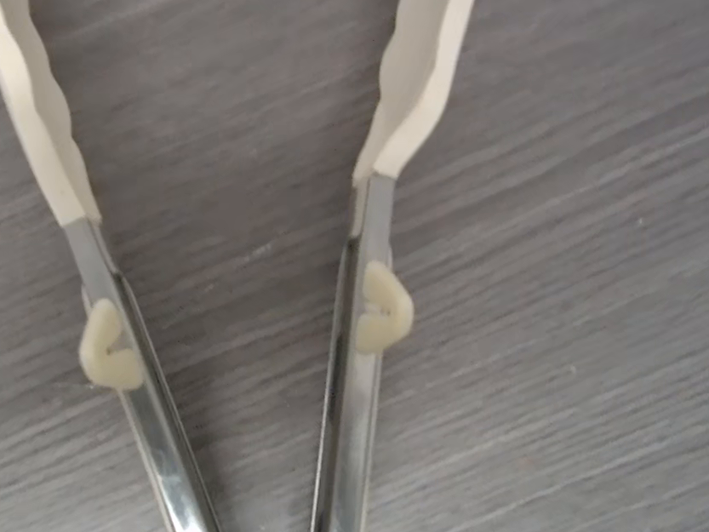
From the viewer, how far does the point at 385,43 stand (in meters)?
0.165

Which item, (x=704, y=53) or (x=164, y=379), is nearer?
(x=164, y=379)

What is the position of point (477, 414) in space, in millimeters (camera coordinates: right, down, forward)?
(30, 37, 167)

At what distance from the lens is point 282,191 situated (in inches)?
6.14

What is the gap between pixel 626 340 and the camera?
0.583 ft

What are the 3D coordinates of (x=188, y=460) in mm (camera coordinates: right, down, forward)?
(-43, 46, 141)

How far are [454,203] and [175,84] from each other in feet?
0.271

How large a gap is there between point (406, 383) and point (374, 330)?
0.125 ft

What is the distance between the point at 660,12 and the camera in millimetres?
185

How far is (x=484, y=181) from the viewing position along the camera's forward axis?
17.0 cm

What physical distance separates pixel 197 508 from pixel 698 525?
13.4 centimetres

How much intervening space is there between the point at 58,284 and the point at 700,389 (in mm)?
175

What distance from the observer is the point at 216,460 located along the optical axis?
0.149m

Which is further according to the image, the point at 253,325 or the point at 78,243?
the point at 253,325

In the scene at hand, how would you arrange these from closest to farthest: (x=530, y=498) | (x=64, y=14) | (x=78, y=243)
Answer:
1. (x=78, y=243)
2. (x=64, y=14)
3. (x=530, y=498)

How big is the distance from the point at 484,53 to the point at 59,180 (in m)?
0.120

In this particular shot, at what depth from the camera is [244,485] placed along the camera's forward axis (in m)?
0.151

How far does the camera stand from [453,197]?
0.168m

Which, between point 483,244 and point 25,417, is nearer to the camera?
point 25,417

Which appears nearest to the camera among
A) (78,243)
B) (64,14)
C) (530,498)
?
(78,243)

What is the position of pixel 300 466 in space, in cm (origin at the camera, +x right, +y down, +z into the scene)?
(-1.6, 5.0, 15.5)

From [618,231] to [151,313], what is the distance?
0.423 ft

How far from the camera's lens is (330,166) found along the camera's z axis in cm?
16.0
